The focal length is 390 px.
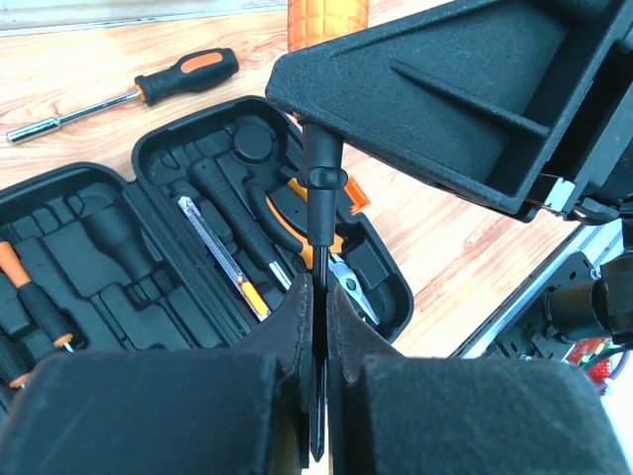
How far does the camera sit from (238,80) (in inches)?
15.10

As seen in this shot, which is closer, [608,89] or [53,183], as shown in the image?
[608,89]

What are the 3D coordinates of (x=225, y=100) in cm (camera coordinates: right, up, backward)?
(-9.4, 13.6, -37.1)

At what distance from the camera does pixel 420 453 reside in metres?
0.03

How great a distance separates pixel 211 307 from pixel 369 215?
189 millimetres

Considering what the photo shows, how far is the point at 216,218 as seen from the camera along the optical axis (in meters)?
0.31

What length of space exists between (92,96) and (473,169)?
0.33m

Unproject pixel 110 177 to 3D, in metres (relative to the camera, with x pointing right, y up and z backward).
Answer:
(-0.157, 0.047, -0.283)

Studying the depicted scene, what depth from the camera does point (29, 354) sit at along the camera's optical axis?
24.3 cm

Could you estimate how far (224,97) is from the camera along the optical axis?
372 millimetres

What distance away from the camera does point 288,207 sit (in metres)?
0.34

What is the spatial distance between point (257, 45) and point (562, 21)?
1.171 feet

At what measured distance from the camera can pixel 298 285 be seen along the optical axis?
0.13 metres

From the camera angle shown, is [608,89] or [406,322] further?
[406,322]

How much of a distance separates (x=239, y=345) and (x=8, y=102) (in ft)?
1.12

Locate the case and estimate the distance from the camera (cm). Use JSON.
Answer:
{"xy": [120, 298], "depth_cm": 26.7}

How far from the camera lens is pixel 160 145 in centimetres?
31.6

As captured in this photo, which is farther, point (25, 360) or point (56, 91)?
point (56, 91)
